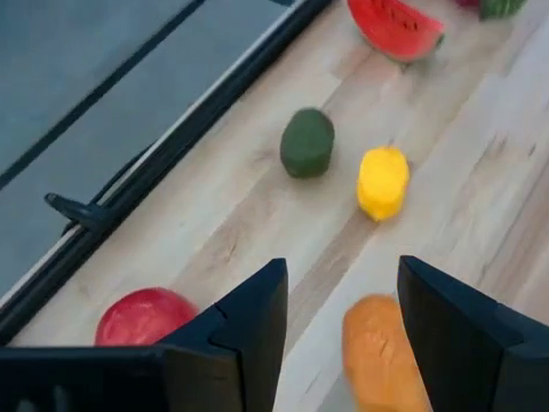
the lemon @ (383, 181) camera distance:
315 mm.
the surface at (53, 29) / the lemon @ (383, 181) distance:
2539 mm.
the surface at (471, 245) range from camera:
315 mm.
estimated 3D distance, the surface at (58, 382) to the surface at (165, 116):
1782 mm.
